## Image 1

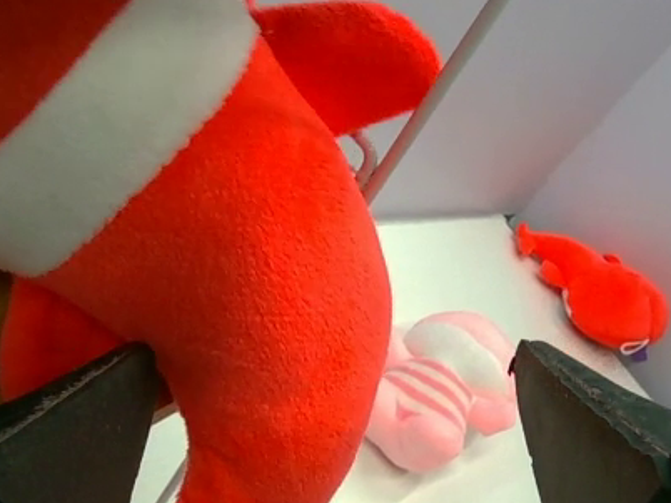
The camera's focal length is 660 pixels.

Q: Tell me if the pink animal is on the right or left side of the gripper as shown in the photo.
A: right
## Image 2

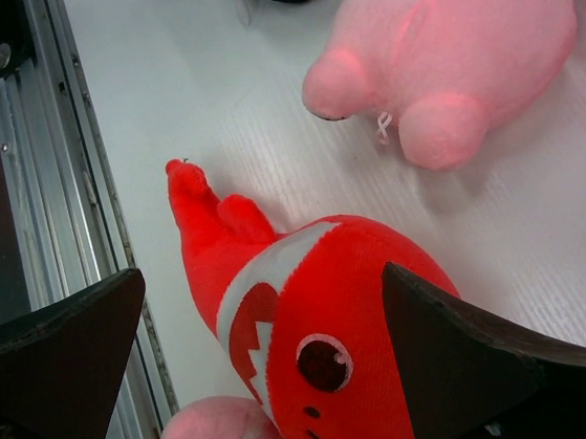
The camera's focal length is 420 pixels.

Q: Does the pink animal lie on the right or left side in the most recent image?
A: right
